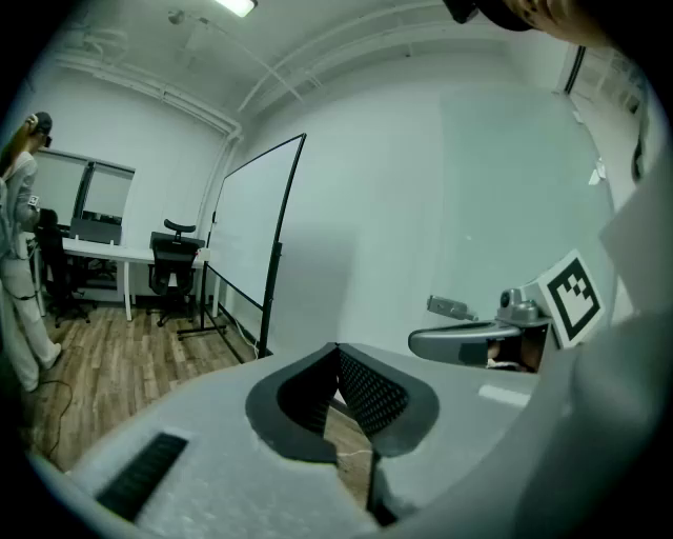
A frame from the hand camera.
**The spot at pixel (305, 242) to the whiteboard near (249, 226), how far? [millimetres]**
approximately 528 mm

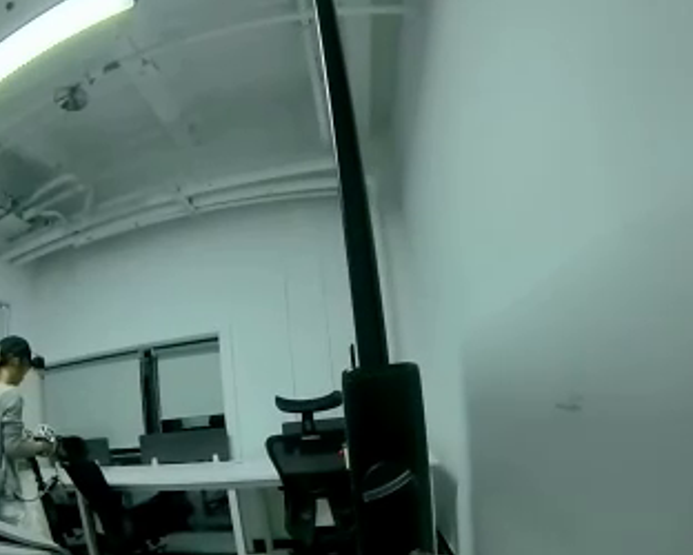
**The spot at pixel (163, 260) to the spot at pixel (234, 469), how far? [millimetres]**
approximately 1962 mm

